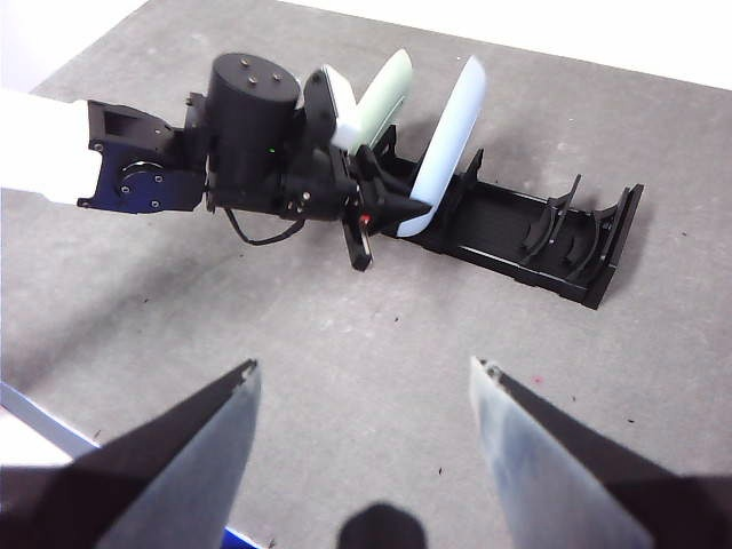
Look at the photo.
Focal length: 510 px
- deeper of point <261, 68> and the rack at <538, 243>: The rack at <538, 243>.
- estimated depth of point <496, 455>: 115 mm.
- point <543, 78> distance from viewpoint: 773 mm.
